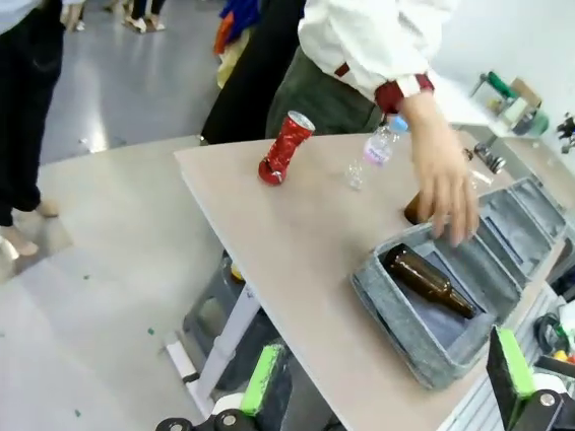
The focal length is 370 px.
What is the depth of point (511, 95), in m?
2.011
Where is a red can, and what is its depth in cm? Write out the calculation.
Position in the image: (286, 148)
Edge pixels: (267, 182), (304, 116)
Size in the image = sqrt((304 - 267)^2 + (182 - 116)^2) = 76 px
True size ≈ 13.1 cm
Distance from the camera = focal length * true size / size in the image = 370 * 13.1 / 76 = 63.8 cm
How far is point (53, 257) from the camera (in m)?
1.170
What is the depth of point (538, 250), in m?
0.877
